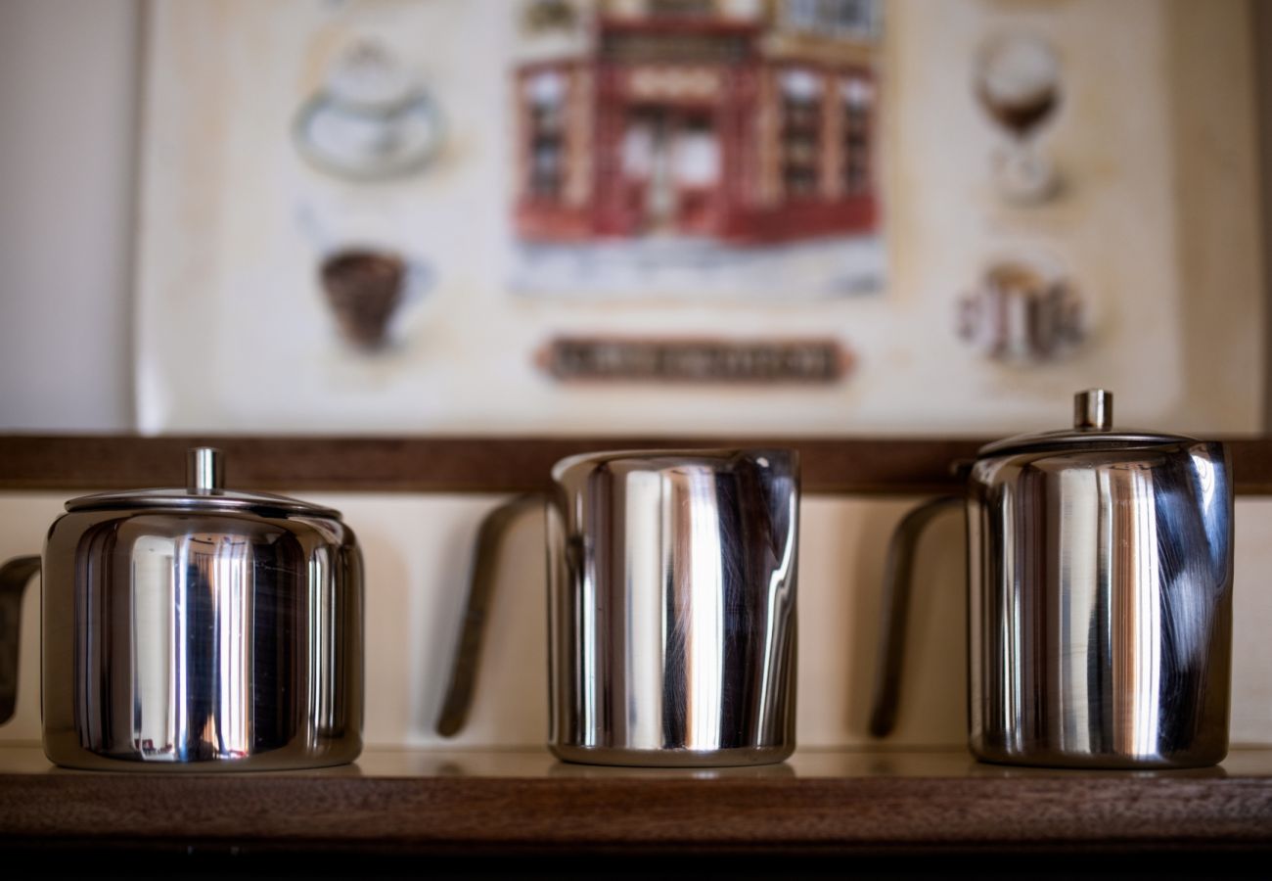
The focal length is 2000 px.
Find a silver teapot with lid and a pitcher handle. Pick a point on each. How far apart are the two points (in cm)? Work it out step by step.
Silver teapot with lid: at (1088, 598), depth ≈ 66.6 cm
Pitcher handle: at (477, 610), depth ≈ 75.1 cm
Offset across the image ≈ 21.1 cm
Depth offset = 75.1 - 66.6 = 8.5 cm
Straight-line distance = √(offset across the image² + depth offset²) = √(21.1² + 8.5²) = 22.7 cm
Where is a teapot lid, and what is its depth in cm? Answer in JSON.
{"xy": [204, 492], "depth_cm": 67.2}
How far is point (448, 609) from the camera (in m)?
0.766
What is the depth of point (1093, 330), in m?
0.827
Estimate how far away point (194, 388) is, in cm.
81.2
